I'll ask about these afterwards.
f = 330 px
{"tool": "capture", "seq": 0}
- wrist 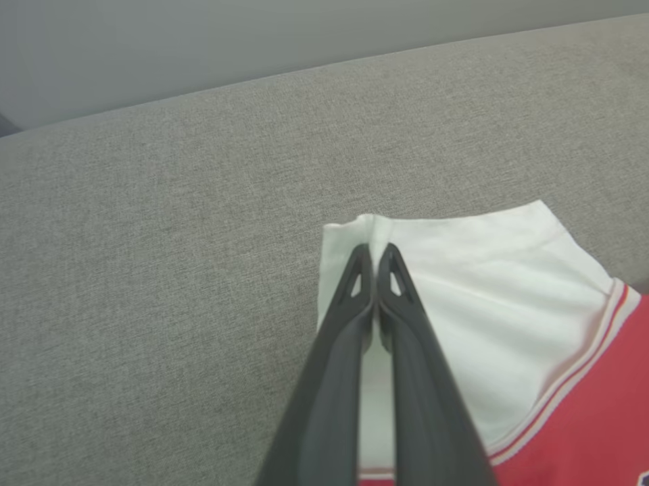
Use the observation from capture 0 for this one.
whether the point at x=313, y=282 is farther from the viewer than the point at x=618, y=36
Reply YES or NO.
NO.
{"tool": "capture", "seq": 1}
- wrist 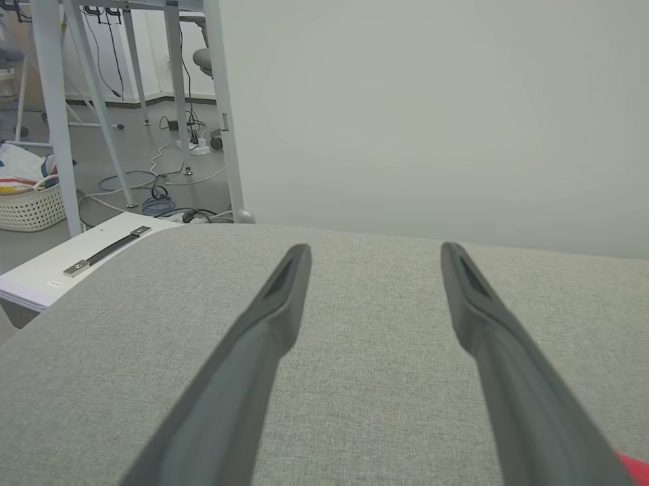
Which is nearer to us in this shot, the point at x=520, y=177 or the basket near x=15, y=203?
The closer one is the point at x=520, y=177.
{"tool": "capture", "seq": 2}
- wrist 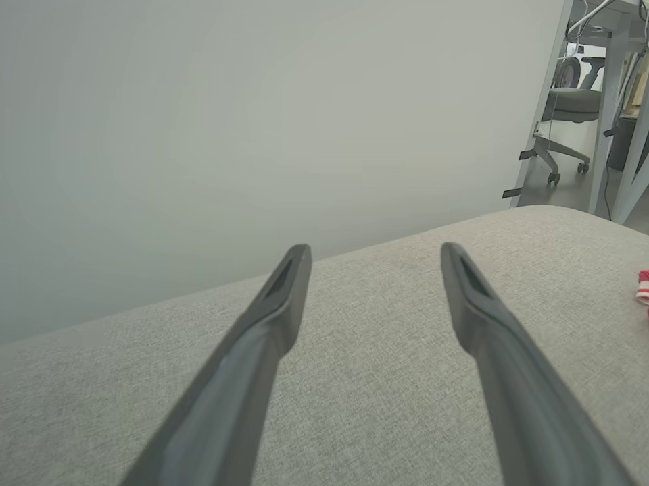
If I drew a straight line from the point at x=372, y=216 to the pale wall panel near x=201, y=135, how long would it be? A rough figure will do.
Estimated: 0.32 metres.
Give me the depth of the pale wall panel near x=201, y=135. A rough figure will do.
Depth: 0.45 metres.
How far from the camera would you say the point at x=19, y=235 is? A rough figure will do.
Maybe 0.43 metres.
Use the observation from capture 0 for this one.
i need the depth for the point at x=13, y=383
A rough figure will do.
Somewhere near 0.17 metres.
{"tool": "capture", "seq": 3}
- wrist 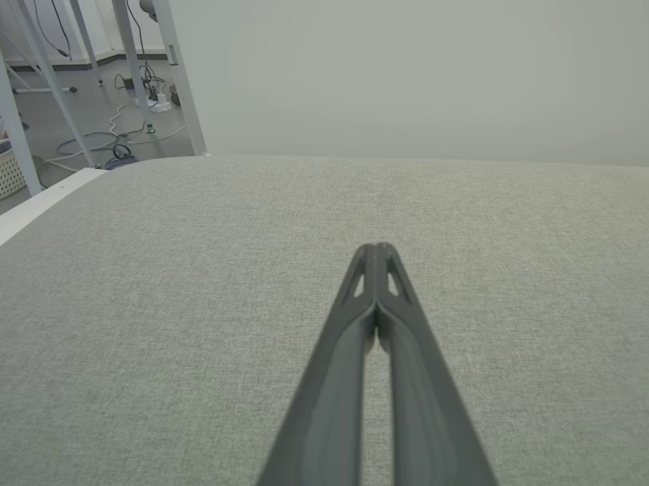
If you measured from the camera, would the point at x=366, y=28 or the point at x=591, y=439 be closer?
That would be the point at x=591, y=439.
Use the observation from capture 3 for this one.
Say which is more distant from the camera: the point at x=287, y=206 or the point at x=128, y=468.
The point at x=287, y=206 sits farther back.
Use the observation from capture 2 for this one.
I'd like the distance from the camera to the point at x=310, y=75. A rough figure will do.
0.46 metres, roughly.
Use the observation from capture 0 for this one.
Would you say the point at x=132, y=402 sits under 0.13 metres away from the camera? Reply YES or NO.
NO.
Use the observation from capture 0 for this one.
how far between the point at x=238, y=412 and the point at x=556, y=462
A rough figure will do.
Looks like 0.16 metres.
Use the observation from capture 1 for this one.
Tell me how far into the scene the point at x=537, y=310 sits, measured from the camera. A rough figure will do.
About 0.32 metres.
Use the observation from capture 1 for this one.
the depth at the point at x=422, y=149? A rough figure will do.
Its depth is about 0.60 metres.
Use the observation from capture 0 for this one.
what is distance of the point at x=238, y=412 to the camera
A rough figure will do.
0.16 metres from the camera.
